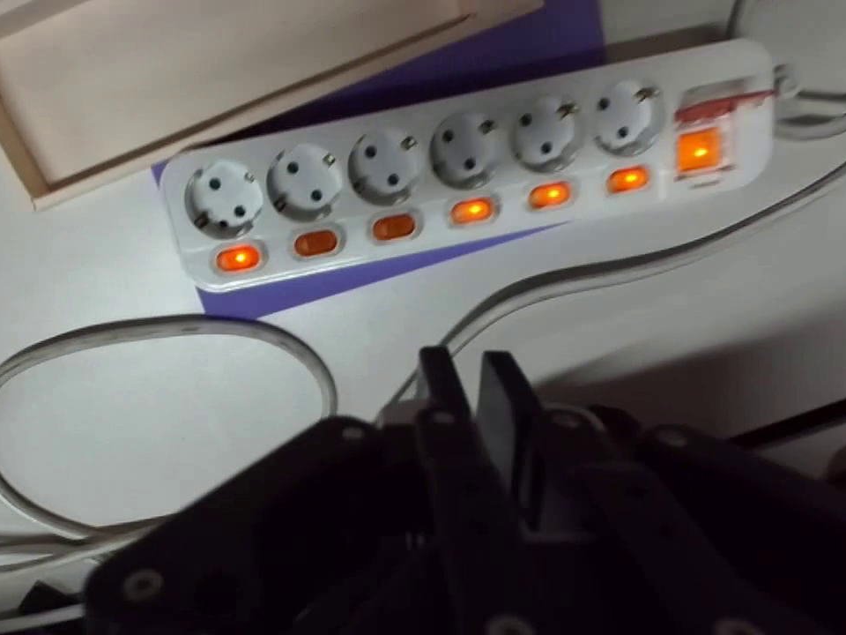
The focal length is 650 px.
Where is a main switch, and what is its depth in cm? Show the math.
Pixel: (700, 152)
Opposite edges: (677, 150), (722, 150)
Size in the image = 722 - 677 = 45 px
Real size ≈ 2.4 cm
Depth = focal length * real size / size in the image = 650 * 2.4 / 45 = 34.7 cm
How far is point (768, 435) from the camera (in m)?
0.441
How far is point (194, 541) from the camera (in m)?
0.091
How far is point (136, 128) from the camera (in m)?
0.347
